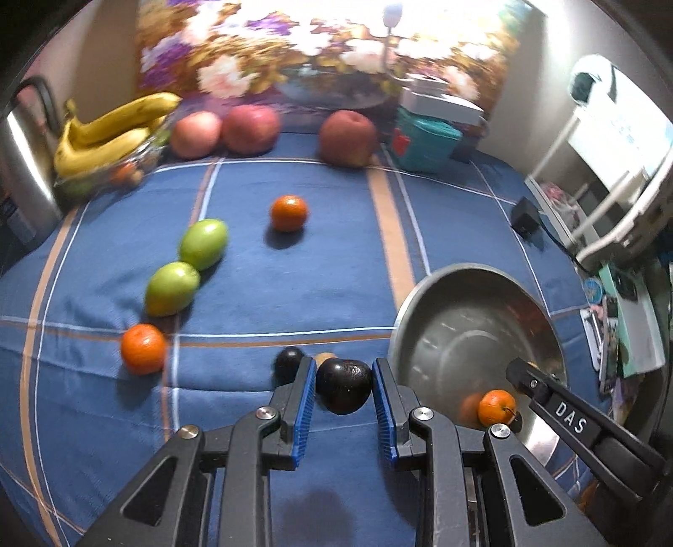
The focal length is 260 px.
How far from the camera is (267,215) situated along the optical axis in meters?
0.24

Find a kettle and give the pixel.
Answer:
(25, 168)

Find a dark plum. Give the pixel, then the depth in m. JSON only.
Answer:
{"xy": [343, 387], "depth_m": 0.107}

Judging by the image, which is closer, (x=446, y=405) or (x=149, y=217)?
(x=446, y=405)

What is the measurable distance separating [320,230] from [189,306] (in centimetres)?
14.2

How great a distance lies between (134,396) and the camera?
144 mm

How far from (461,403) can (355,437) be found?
0.10 metres

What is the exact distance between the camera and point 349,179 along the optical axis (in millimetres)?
293

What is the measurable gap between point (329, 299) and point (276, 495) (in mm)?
164

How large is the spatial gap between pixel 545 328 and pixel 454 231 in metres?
0.16

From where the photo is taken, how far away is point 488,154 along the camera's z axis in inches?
18.20

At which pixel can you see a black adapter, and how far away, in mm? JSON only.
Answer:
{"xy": [524, 217], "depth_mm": 310}

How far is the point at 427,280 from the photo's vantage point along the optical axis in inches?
8.18

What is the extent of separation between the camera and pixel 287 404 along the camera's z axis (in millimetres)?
82

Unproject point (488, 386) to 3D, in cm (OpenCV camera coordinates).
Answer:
(14.4, 8.8, 21.0)

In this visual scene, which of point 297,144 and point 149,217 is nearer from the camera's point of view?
point 149,217

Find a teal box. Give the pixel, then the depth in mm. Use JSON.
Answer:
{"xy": [423, 143], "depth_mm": 291}

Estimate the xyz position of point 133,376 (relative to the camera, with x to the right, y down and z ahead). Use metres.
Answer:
(-0.167, 0.065, 0.150)

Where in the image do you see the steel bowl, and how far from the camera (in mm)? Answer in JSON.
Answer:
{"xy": [421, 303], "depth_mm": 204}

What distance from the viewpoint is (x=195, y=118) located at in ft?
0.76

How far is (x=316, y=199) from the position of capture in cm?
26.7

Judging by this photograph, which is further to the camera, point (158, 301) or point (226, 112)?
point (226, 112)
